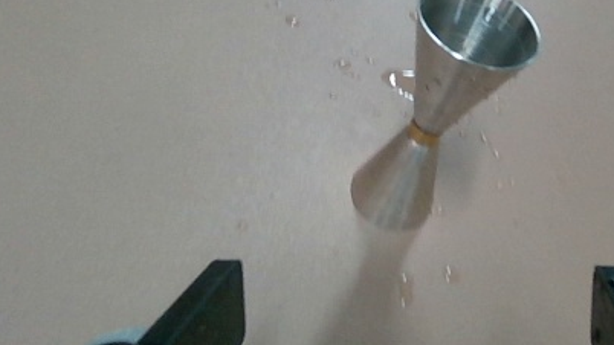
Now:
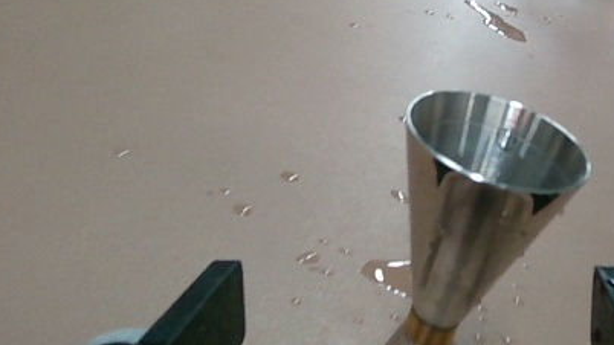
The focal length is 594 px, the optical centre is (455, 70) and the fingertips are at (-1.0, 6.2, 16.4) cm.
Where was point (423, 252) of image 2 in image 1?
[421, 89]
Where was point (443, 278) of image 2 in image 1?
[433, 107]
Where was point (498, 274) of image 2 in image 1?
[470, 107]
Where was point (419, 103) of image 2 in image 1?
out of view
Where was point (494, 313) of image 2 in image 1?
[477, 118]
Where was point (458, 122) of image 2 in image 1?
[455, 1]
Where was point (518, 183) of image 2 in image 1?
[487, 58]
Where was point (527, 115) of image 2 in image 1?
[507, 1]
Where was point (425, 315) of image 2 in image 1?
[420, 124]
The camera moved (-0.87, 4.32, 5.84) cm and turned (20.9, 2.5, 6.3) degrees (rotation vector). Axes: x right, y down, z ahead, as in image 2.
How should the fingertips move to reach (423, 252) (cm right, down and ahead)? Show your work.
In image 1: (421, 89)
Lens distortion: small
Without the rotation = (421, 89) rotated by (-20.9, -2.5, -6.3) degrees = (406, 325)
Parallax in y = 325 - 252 = 73 px
Pixels from centre = 325 - 70 = 255 px
Depth = (focal length * move down - pixels from centre * move ahead) / parallax = (594 * 4.32 - 255 * 5.84) / 73 = (2566.08 - 1489.2) / 73 = 1076.88 / 73 = 14.8 cm
Right of the camera = (x - centre x) * depth / focal length = (423 - 455) * 14.8 / 594 = -0.8 cm
Down from the camera = (y - centre y) * depth / focal length = (252 - 70) * 14.8 / 594 = 4.5 cm
Offset = (right, down, depth) - fingertips = (-0.8, 4.5, 14.8) - (-1.0, 6.2, 16.4) = (0.2, -1.7, -1.6) cm
Is that point where the fingertips would close? no
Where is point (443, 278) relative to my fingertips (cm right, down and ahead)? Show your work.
In image 1: (433, 107)
Lens distortion: small
Without the rotation = (433, 107) rotated by (-20.9, -2.5, -6.3) degrees = (421, 344)
Parallax in y = 344 - 278 = 66 px
Pixels from centre = 344 - 70 = 274 px
Depth = (focal length * move down - pixels from centre * move ahead) / parallax = (594 * 4.32 - 274 * 5.84) / 66 = (2566.08 - 1600.16) / 66 = 965.92 / 66 = 14.6 cm
Right of the camera = (x - centre x) * depth / focal length = (443 - 455) * 14.6 / 594 = -0.3 cm
Down from the camera = (y - centre y) * depth / focal length = (278 - 70) * 14.6 / 594 = 5.1 cm
Offset = (right, down, depth) - fingertips = (-0.3, 5.1, 14.6) - (-1.0, 6.2, 16.4) = (0.7, -1.1, -1.8) cm
Is that point where the fingertips would close? maybe
